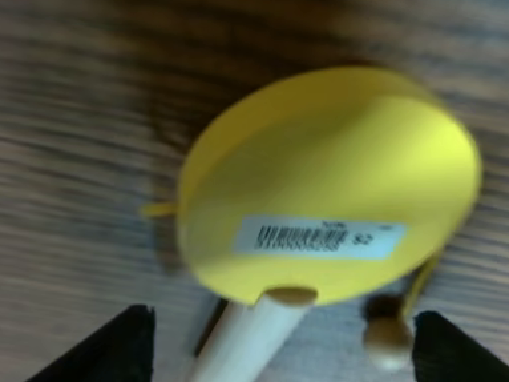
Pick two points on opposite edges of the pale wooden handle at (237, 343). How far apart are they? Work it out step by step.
Real size ~ 1.4 cm
Endpoints: (216, 327), (265, 365)
Size in the image = sqrt((265 - 216)**2 + (365 - 327)**2) = 62 px
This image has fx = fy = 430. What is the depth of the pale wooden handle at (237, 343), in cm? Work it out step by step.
Depth = focal length * real size / size in the image = 430 * 1.4 / 62 = 9.7 cm
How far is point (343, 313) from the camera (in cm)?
10.6
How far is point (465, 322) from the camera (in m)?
0.105
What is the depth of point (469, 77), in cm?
7.1
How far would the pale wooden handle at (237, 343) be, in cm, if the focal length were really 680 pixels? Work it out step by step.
Depth = focal length * real size / size in the image = 680 * 1.4 / 62 = 15.4 cm
